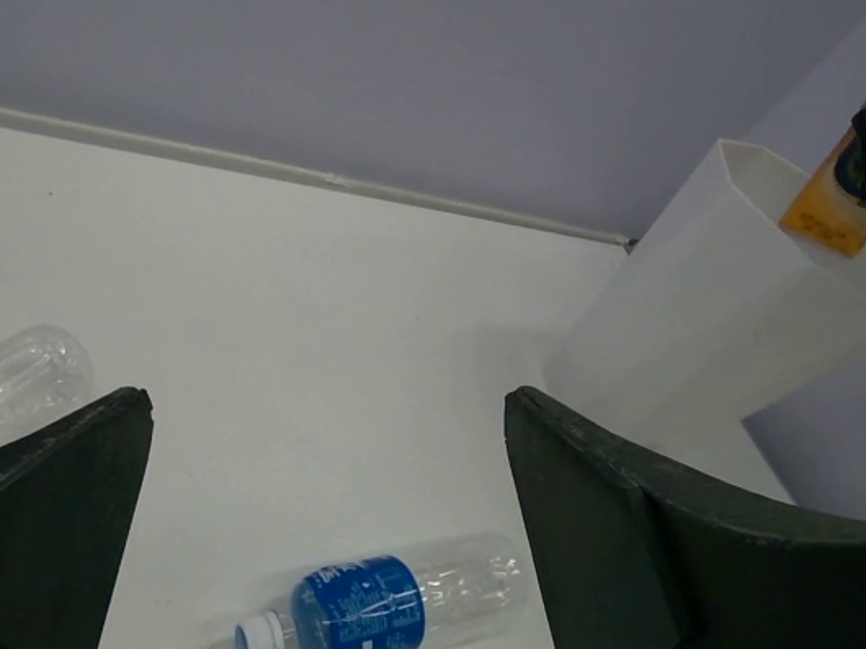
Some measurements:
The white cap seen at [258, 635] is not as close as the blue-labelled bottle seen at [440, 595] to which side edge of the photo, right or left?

Right

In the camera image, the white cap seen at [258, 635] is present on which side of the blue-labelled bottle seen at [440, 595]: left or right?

Left

